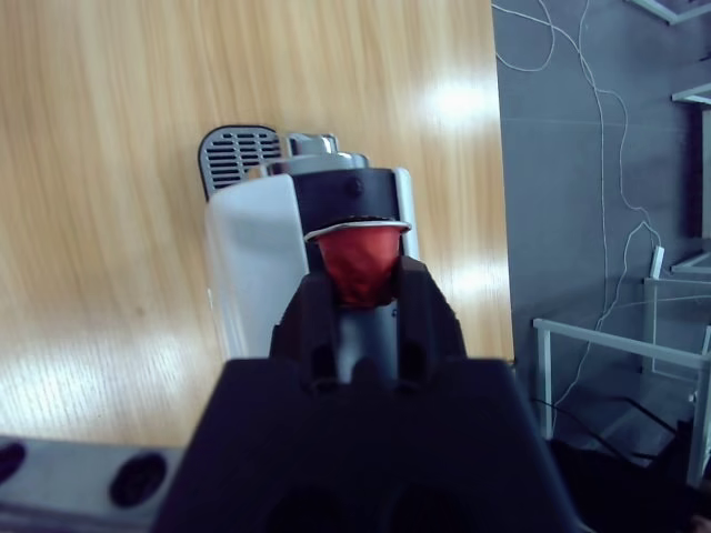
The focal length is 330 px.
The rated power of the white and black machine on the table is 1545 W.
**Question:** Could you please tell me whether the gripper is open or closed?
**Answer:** The gripper is partly closed, with its fingers holding an object between them.

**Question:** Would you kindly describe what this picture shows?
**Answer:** The picture shows a black gripper holding a red capsule above a white and black machine on a wooden table, with a grey floor and white cables off to the right.

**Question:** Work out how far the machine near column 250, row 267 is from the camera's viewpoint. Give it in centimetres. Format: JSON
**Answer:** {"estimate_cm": 14.3}

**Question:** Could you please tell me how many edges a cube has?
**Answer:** A cube has 12 edges.

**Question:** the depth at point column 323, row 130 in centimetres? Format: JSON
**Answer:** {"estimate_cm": 34.8}

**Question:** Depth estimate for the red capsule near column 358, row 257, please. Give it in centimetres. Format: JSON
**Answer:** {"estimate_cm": 10.7}

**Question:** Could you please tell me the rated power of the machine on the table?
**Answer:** The rated power of the machine is 1545 W.

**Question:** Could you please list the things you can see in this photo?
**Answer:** I can see a black gripper, a red capsule, a white and black coffee machine, a wooden table, a grey floor, white cables and some white metal frames.

